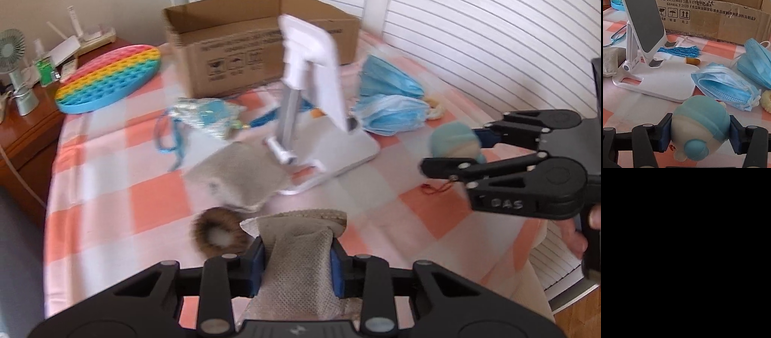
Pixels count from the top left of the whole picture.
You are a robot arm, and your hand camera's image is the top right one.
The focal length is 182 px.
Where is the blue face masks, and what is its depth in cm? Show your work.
Position in the image: (726, 86)
Edge pixels: (695, 71), (759, 100)
Size in pixels = sqrt((759 - 695)^2 + (100 - 71)^2) = 70 px
Physical size: about 8.5 cm
Distance = focal length * physical size / size in pixels = 182 * 8.5 / 70 = 22.1 cm
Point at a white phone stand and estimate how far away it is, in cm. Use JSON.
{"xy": [648, 45], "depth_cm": 20.0}
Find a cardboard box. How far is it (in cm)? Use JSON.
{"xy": [719, 16], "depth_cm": 31.2}
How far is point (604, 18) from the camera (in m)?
0.40
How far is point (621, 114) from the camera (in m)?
0.19
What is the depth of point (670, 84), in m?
0.24
